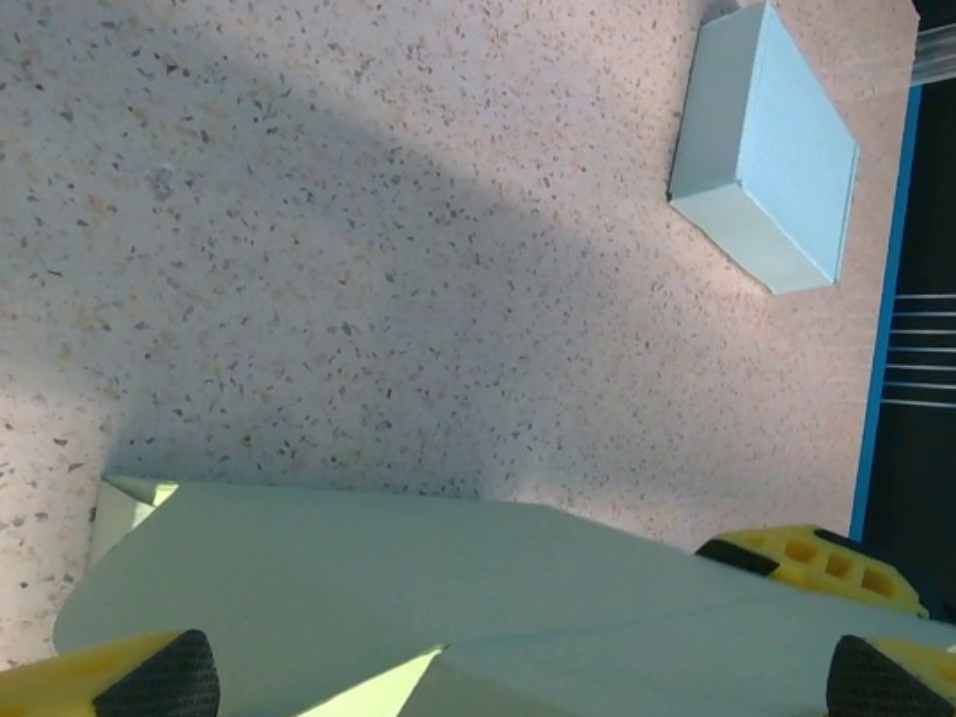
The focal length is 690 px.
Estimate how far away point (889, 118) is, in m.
0.635
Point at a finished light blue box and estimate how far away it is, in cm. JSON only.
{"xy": [767, 153], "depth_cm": 36.9}
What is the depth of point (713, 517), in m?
0.453
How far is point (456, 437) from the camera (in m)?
0.283
